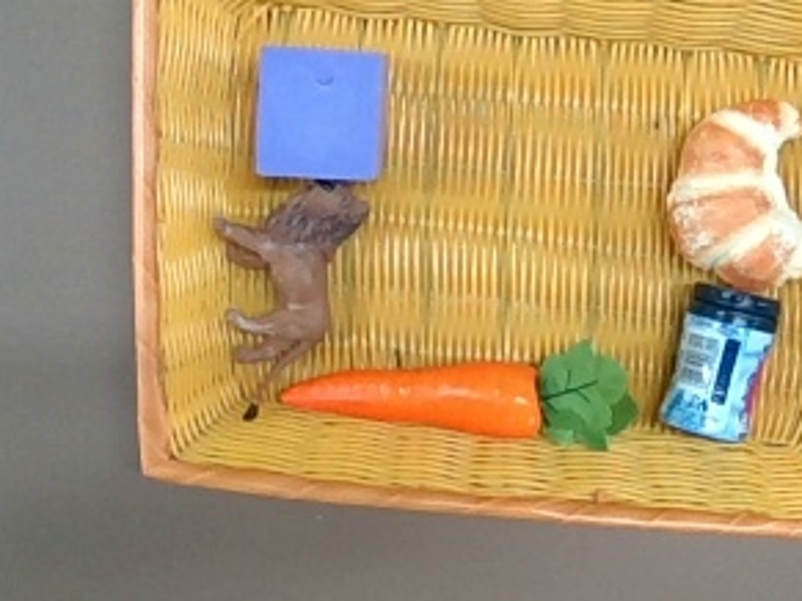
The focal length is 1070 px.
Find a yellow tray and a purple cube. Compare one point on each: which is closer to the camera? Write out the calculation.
Yellow tray: pixel (558, 62), depth ≈ 56.5 cm
Purple cube: pixel (318, 108), depth ≈ 51.1 cm
Compare the depths: 51.1 < 56.5
Closer: purple cube
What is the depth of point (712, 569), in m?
0.600
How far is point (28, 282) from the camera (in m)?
0.582
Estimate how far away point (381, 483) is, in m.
0.541
